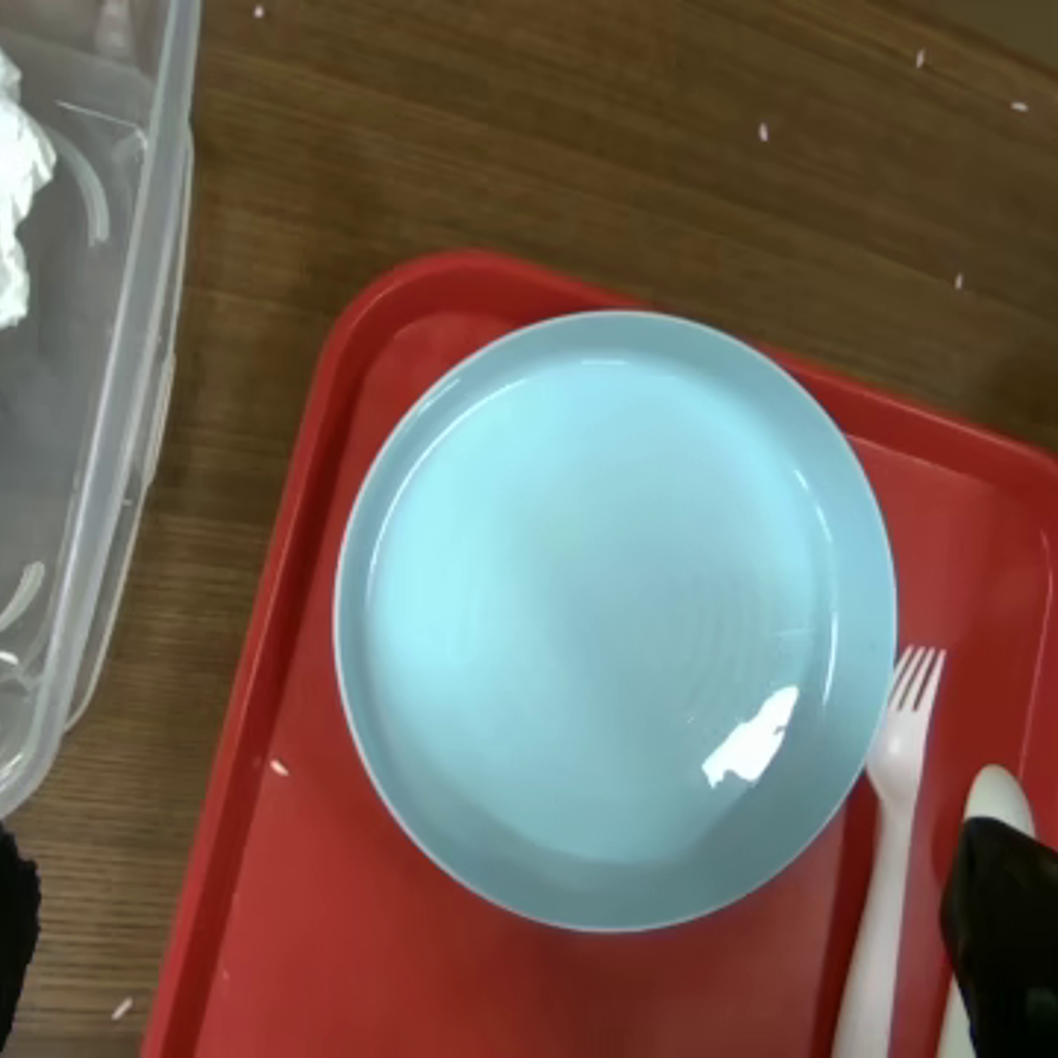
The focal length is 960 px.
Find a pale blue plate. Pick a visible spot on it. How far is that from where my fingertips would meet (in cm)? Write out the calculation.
Where the fingertips would meet: at (479, 869), depth ≈ 9.5 cm
Pale blue plate: at (615, 562), depth ≈ 30.4 cm
Ahead = object depth - fingertip depth = 30.4 - 9.5 = 20.9 cm
Right of the fingertips ≈ 4.1 cm
Down from the fingertips ≈ -2.4 cm
Distance = √(ahead² + right² + down²) = √(20.9² + 4.1² + (-2.4)²) = 21.4 cm
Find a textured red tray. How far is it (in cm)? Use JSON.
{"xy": [342, 956], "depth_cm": 27.7}
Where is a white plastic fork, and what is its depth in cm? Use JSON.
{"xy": [894, 759], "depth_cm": 32.7}
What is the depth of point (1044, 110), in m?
0.371
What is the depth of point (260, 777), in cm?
27.2
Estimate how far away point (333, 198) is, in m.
0.290
